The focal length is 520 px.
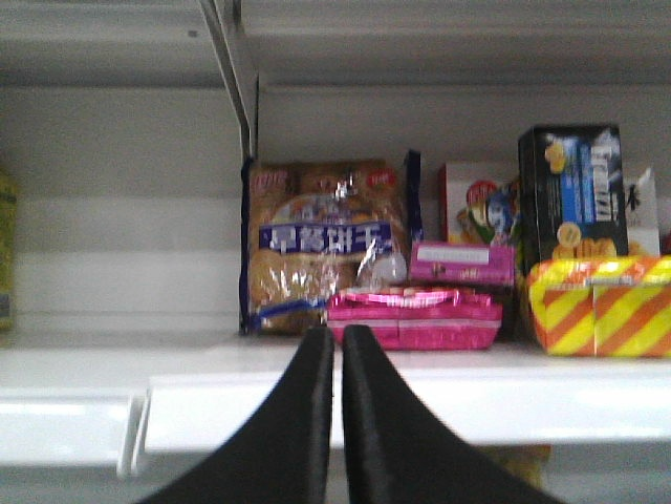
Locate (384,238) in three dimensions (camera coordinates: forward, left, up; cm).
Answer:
(53.8, -5.1, -0.1)

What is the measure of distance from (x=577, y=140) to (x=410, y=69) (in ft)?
0.699

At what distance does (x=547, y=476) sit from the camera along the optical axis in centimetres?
59.4

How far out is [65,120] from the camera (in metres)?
0.650

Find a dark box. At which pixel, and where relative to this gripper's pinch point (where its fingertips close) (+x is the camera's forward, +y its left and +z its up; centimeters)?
(570,189), offset (36.9, -22.1, 7.6)

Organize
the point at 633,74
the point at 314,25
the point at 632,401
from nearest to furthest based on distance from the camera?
1. the point at 632,401
2. the point at 314,25
3. the point at 633,74

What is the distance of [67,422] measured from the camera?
0.871 feet

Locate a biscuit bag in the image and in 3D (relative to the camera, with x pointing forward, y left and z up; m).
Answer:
[321,240], at (0.534, 0.015, -0.003)

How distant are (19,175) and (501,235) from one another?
22.68 inches

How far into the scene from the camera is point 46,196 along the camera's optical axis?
0.638m

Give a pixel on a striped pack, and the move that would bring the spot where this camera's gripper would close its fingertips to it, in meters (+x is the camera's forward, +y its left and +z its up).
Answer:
(597, 306), offset (0.200, -0.160, -0.012)

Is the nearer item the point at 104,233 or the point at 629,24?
the point at 629,24

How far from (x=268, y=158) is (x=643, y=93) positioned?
0.469m

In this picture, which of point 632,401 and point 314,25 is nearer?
point 632,401

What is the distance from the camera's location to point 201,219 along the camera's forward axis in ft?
2.086

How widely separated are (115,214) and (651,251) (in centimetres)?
61.9

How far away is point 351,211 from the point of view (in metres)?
0.559

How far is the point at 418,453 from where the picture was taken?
70mm

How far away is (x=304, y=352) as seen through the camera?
102 millimetres

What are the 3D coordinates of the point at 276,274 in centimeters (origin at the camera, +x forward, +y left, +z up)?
(52.5, 6.0, -3.7)
